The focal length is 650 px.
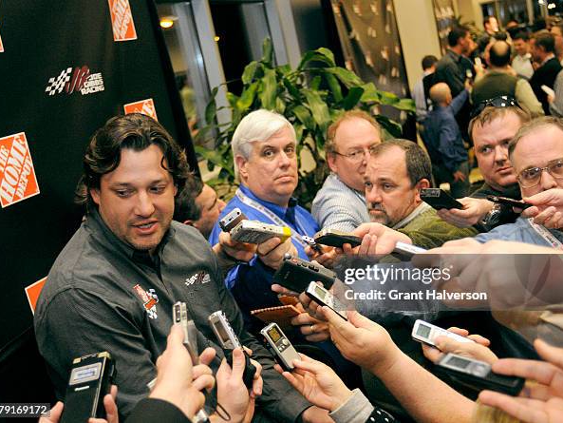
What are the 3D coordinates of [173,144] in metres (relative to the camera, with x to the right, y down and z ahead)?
(-0.35, -0.22, 2.08)

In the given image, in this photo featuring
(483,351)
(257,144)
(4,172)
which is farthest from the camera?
(257,144)

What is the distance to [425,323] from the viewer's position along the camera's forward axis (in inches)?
49.9

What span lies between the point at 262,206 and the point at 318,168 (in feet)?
6.37

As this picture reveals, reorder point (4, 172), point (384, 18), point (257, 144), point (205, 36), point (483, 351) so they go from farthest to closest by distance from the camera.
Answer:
point (384, 18)
point (205, 36)
point (257, 144)
point (4, 172)
point (483, 351)

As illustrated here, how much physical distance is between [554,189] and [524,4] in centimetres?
1241

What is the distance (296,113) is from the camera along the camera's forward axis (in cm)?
460

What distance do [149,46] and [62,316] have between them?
6.84 feet

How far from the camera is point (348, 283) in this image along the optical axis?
1.46 meters

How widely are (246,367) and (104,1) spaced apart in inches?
78.5

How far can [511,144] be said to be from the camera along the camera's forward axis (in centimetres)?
197

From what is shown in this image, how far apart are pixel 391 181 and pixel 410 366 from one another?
0.98m

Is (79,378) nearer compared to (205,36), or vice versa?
(79,378)

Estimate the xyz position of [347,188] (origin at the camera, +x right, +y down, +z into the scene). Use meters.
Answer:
(0.34, -0.12, 3.36)

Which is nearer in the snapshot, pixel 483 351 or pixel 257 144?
pixel 483 351

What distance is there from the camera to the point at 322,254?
6.05ft

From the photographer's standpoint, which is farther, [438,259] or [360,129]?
[360,129]

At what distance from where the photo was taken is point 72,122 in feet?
8.78

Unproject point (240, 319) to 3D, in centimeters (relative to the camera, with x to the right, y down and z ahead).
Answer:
(-15, 39, 231)

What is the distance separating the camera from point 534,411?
100cm

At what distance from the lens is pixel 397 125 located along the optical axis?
5.05 meters

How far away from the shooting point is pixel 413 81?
9.66m

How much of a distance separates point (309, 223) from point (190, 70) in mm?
3029
